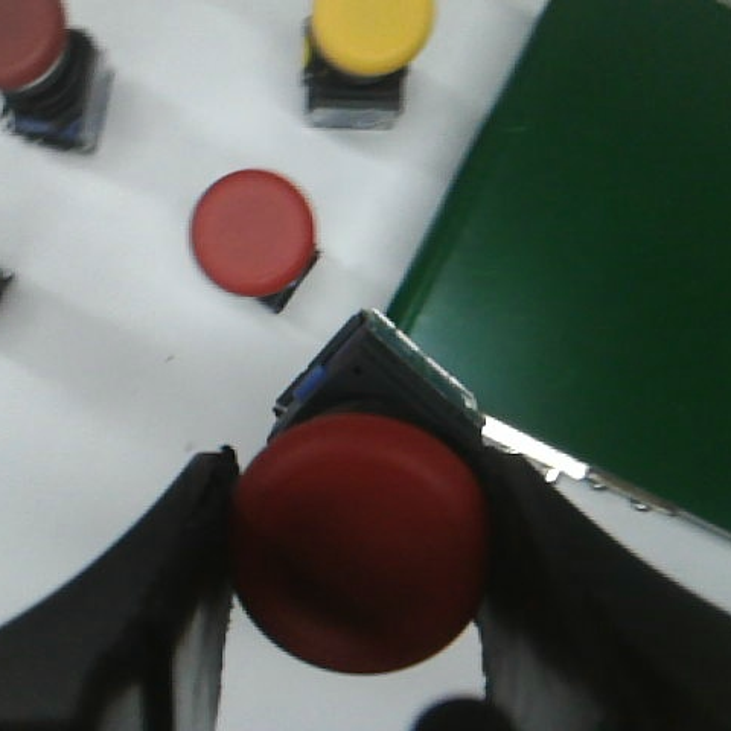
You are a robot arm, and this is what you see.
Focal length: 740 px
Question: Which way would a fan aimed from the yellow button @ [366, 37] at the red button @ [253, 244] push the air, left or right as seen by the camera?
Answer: left

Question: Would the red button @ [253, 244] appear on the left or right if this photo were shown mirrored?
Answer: right

